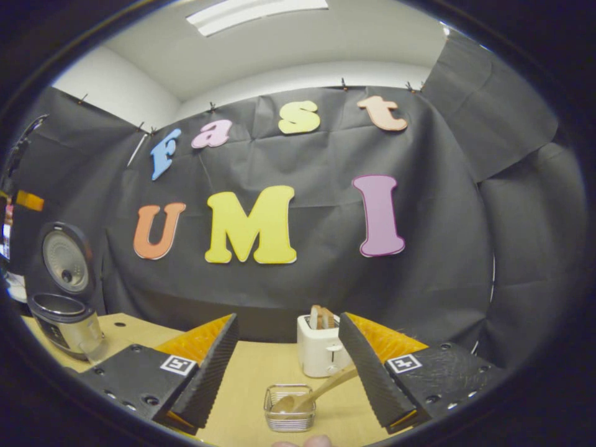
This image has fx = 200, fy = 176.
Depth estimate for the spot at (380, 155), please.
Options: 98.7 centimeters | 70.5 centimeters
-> 70.5 centimeters
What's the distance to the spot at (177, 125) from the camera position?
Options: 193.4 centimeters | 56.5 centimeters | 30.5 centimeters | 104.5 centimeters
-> 104.5 centimeters
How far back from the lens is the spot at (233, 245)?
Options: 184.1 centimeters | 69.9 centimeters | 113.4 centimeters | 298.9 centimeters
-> 69.9 centimeters
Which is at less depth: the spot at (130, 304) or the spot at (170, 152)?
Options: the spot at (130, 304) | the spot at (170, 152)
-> the spot at (130, 304)
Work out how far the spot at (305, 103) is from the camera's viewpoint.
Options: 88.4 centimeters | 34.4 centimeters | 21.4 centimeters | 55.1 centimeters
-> 88.4 centimeters
